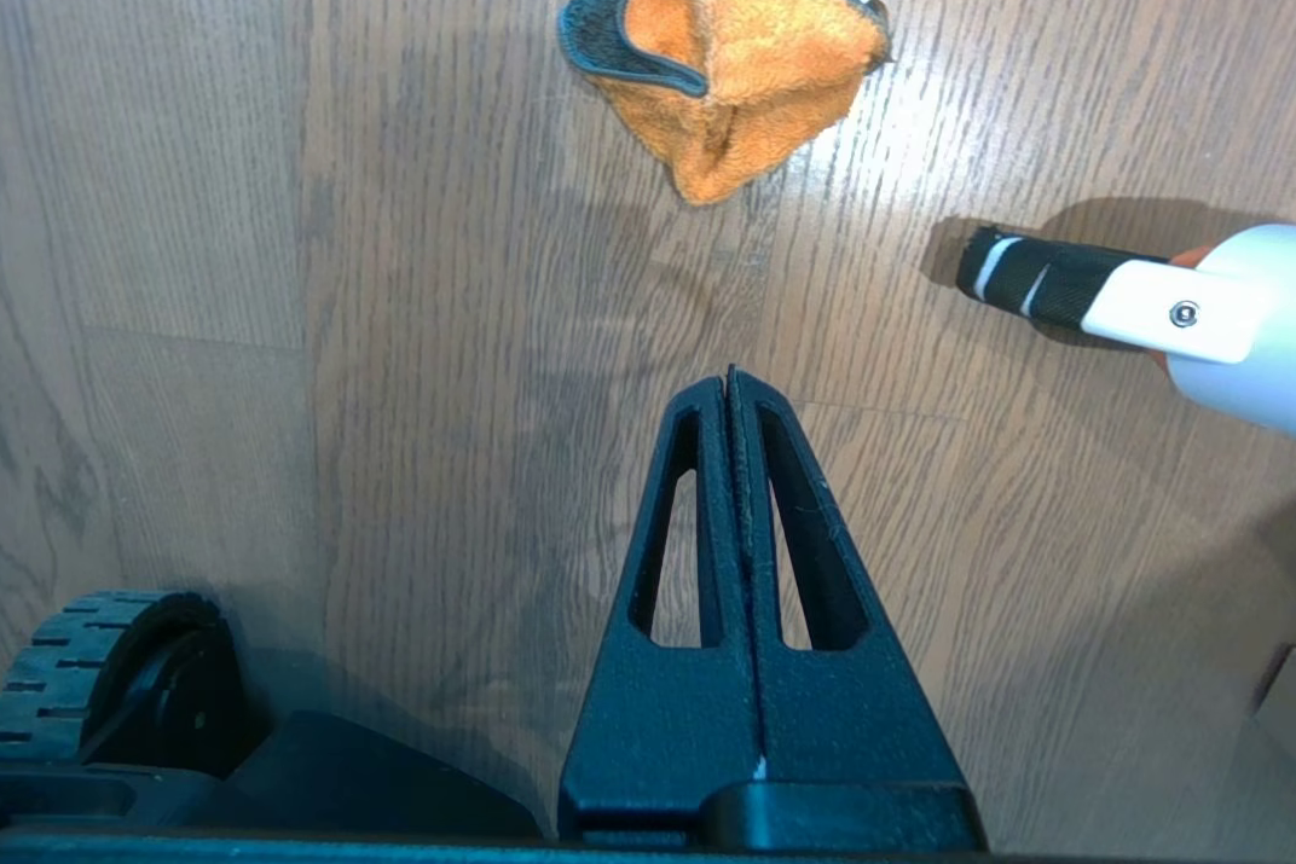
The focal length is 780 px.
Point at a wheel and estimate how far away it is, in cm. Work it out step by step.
Location: (98, 638)
Endpoints: (43, 624), (120, 704)
Span in pixels = sqrt((120 - 43)^2 + (704 - 624)^2) = 111 px
Actual span: about 5.9 cm
Distance = focal length * actual span / span in pixels = 780 * 5.9 / 111 = 41.5 cm
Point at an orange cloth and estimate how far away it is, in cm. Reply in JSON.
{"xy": [786, 50], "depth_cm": 31.6}
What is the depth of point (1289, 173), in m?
0.394
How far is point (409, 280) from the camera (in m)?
0.423
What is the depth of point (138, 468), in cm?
47.1
